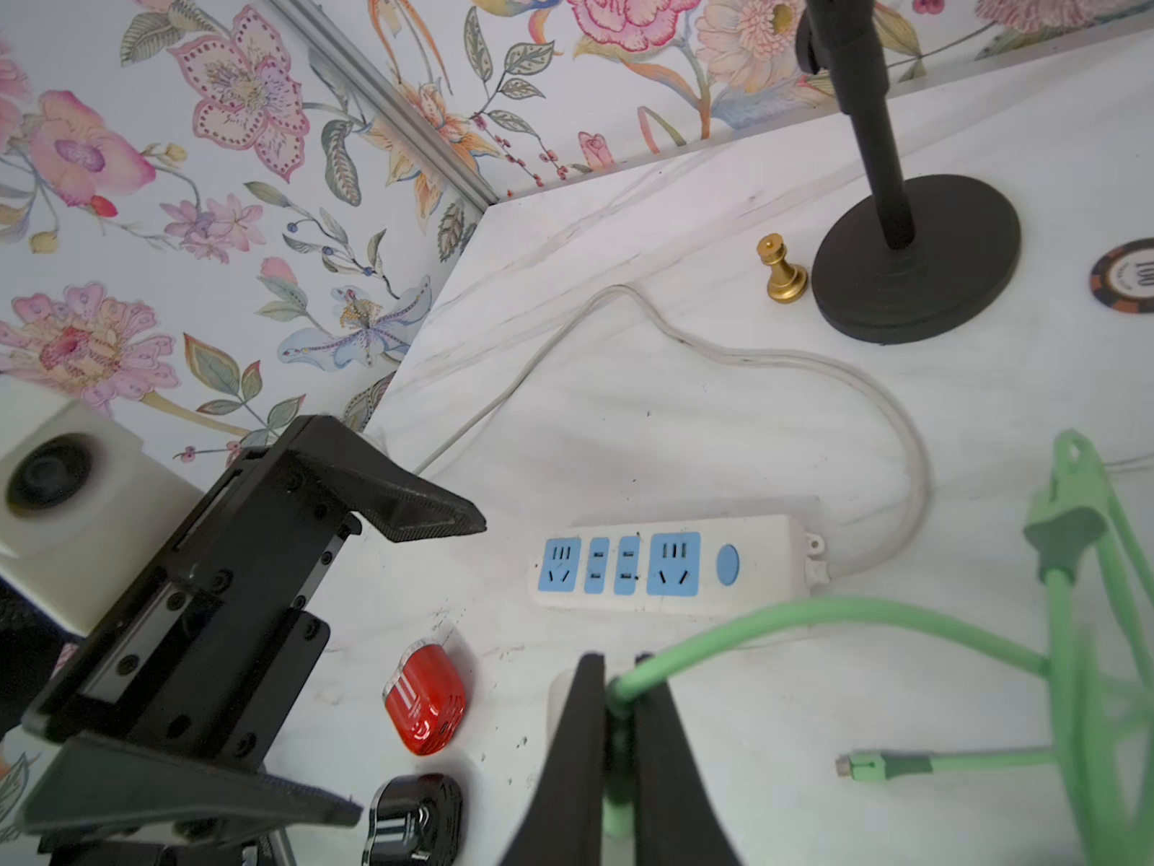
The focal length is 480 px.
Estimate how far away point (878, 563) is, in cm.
24.7
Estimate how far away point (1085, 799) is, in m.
0.176
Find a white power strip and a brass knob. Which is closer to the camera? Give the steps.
White power strip: at (718, 566), depth ≈ 26.5 cm
Brass knob: at (790, 275), depth ≈ 33.9 cm
Compare the depths: 26.5 < 33.9
Answer: white power strip
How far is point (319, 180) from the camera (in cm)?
66.9
